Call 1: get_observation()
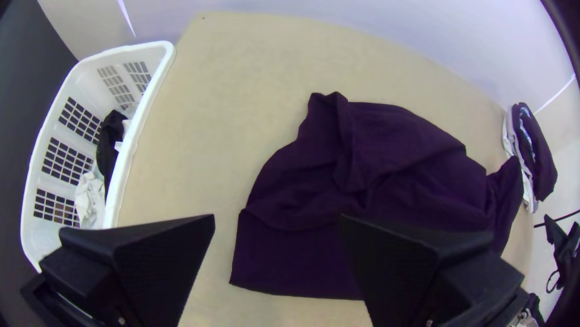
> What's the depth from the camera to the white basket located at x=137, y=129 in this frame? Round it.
27 centimetres.
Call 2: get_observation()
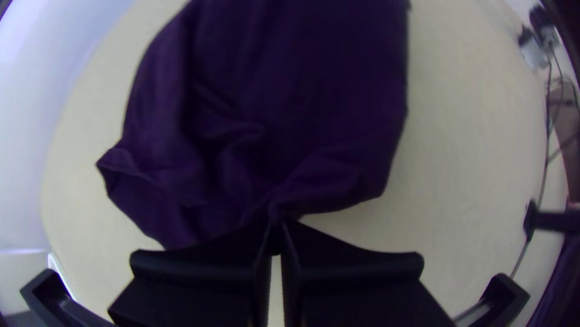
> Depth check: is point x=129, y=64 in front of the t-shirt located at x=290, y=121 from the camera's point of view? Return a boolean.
False
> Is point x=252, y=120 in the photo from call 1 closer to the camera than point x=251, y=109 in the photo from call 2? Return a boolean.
False
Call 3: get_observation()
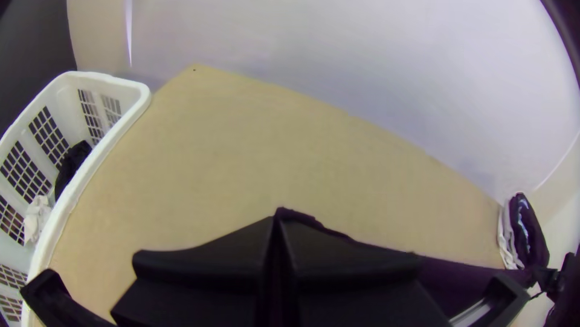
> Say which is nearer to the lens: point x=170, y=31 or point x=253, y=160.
Point x=253, y=160.
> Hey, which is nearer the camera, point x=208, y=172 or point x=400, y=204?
Point x=208, y=172.
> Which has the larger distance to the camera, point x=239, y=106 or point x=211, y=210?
Point x=239, y=106.
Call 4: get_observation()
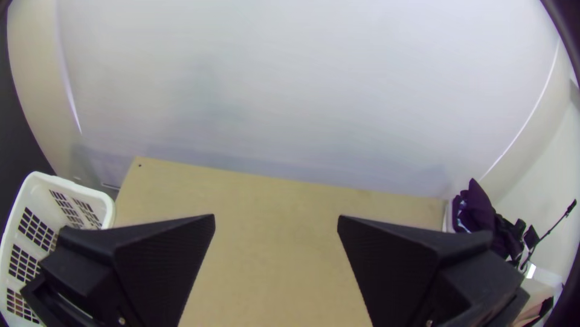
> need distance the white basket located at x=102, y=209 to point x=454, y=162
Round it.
116 centimetres.
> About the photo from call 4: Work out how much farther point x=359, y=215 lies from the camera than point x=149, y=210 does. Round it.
12 centimetres.
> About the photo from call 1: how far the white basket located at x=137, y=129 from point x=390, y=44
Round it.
55 centimetres.
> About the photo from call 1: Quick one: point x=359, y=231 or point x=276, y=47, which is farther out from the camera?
Point x=276, y=47.
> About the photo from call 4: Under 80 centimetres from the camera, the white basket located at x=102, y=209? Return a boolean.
True
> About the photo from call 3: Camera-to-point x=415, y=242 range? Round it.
24 centimetres.
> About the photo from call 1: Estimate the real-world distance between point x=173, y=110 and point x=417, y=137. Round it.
37 centimetres.
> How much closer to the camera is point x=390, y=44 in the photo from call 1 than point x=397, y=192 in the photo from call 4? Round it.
36 centimetres.
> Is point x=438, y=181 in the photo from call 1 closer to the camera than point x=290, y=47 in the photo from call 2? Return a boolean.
False
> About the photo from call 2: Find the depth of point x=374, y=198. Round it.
15 centimetres.
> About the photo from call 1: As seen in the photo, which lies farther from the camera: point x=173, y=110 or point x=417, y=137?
Point x=173, y=110.
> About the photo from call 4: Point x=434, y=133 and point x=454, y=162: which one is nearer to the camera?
Point x=434, y=133.
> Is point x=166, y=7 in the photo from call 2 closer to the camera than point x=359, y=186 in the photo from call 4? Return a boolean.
True
